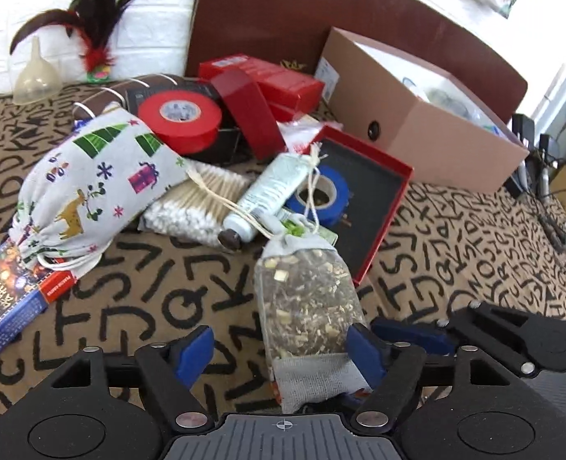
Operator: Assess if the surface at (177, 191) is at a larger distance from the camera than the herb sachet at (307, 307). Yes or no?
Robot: Yes.
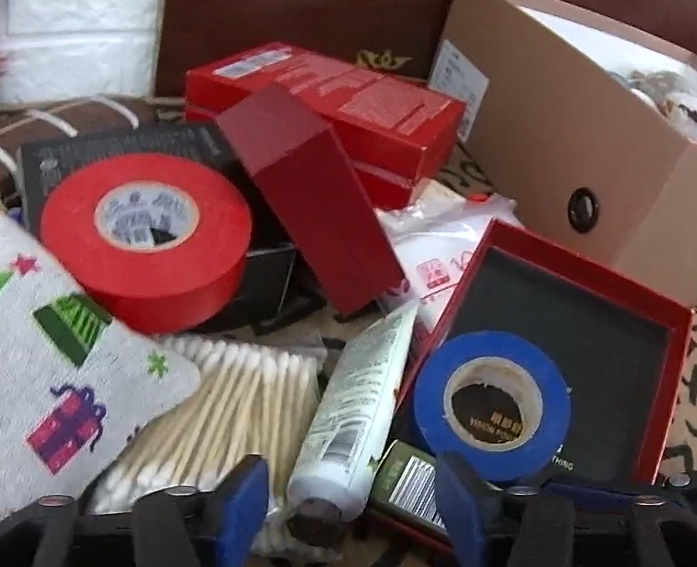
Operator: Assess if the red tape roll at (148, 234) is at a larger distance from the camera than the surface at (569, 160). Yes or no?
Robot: No.
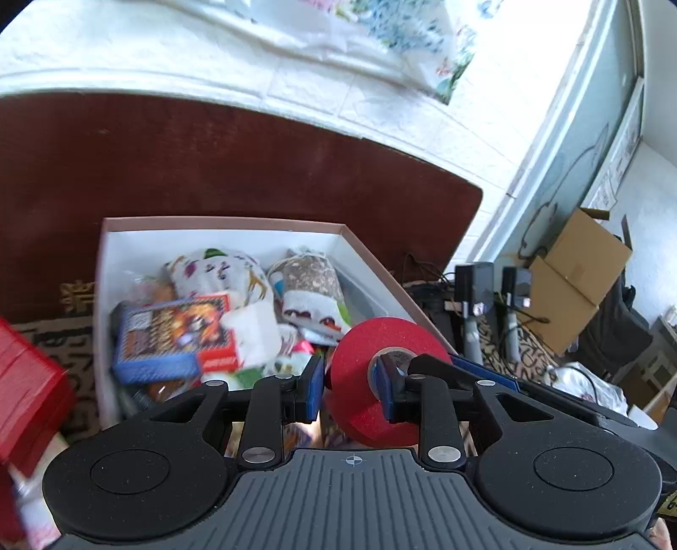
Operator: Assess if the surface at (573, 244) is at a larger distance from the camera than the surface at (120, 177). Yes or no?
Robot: Yes.
